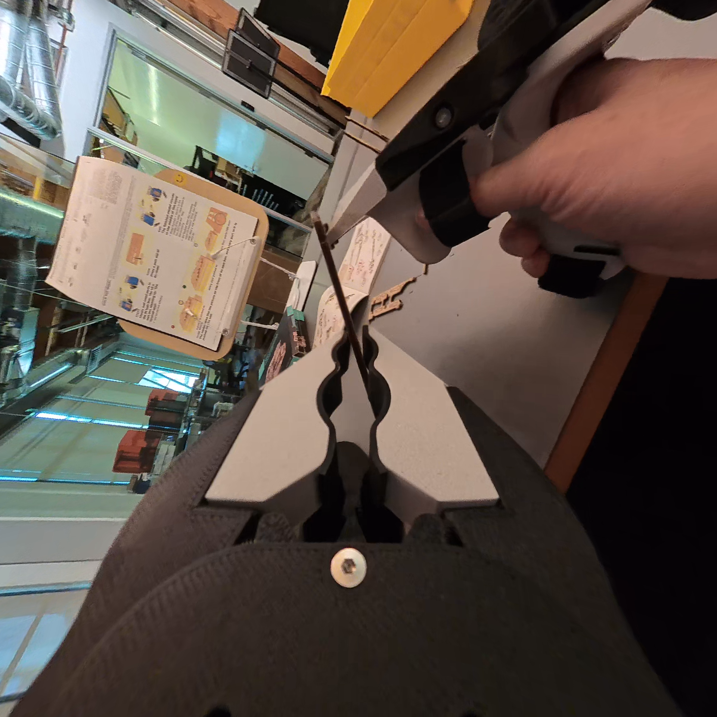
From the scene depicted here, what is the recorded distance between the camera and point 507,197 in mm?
120

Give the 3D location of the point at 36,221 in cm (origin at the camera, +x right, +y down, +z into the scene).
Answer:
(-355.3, -151.0, 331.8)

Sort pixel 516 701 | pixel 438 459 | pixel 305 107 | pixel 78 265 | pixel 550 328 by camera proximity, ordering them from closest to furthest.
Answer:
pixel 516 701 → pixel 438 459 → pixel 550 328 → pixel 78 265 → pixel 305 107

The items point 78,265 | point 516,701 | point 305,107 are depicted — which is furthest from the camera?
point 305,107

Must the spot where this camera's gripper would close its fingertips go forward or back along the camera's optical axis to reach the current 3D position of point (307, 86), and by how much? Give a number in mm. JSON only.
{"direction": "forward", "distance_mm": 2304}

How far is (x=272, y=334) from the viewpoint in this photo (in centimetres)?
369.8

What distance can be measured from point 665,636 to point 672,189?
0.535 ft

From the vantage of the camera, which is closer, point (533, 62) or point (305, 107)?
point (533, 62)

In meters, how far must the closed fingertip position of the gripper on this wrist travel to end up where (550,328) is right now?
0.119

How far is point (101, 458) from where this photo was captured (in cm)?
400.4

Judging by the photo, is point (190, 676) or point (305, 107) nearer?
point (190, 676)

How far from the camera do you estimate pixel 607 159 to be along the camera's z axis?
0.311ft

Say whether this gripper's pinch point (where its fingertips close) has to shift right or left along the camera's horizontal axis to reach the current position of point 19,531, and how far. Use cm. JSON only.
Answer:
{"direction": "left", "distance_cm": 273.0}

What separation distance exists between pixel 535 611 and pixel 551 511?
0.073 feet

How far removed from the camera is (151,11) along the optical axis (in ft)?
11.068

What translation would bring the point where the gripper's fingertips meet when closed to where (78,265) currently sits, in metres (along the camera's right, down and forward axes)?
(-0.565, -0.174, 0.455)

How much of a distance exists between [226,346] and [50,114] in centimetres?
356.1

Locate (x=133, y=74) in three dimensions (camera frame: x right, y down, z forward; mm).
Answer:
(-2526, -3183, 3372)

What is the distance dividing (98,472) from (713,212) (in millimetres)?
5213

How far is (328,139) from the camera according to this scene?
3.936 meters

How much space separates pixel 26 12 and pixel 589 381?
4288 millimetres

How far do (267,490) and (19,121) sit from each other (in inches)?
153.09

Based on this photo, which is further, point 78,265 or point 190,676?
point 78,265

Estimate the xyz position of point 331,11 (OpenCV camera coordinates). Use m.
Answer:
(-0.072, -0.938, 0.812)

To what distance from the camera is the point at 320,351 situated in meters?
0.114

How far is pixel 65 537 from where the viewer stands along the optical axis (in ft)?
8.410

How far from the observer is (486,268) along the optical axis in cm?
23.7
